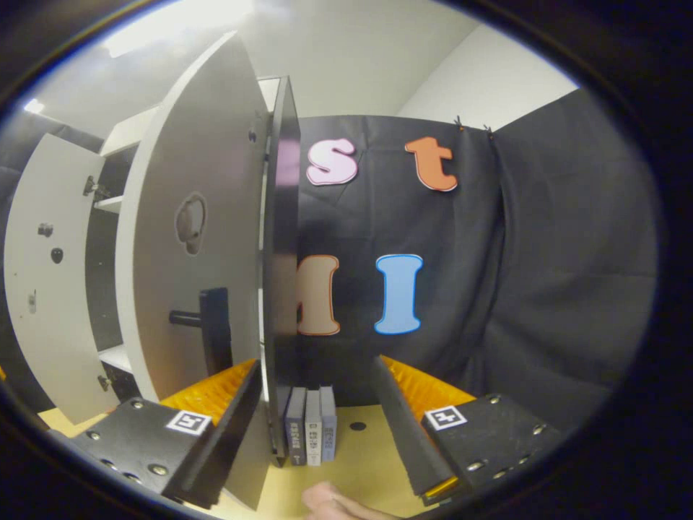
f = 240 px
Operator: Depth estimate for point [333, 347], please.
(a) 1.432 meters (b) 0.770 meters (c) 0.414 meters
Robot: (b) 0.770 meters
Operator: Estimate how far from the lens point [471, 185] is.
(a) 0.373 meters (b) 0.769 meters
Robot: (b) 0.769 meters
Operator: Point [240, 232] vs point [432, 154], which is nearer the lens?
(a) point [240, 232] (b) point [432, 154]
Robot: (a) point [240, 232]
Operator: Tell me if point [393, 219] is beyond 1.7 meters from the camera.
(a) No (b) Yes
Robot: (a) No
